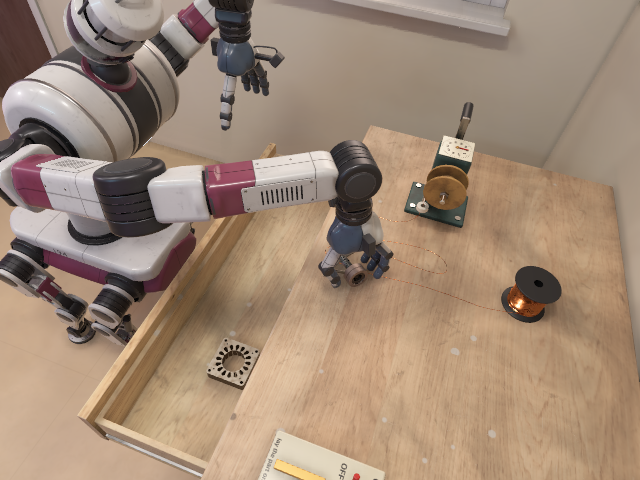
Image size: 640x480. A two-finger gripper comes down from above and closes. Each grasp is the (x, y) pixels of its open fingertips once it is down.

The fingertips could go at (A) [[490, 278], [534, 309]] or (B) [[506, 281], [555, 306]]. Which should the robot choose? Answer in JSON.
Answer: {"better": "B", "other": "finger_hits_object"}

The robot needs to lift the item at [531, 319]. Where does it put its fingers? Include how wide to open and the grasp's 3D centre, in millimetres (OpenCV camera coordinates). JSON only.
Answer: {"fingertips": [[509, 278], [554, 308]], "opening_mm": 90, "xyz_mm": [386, 97, 794]}

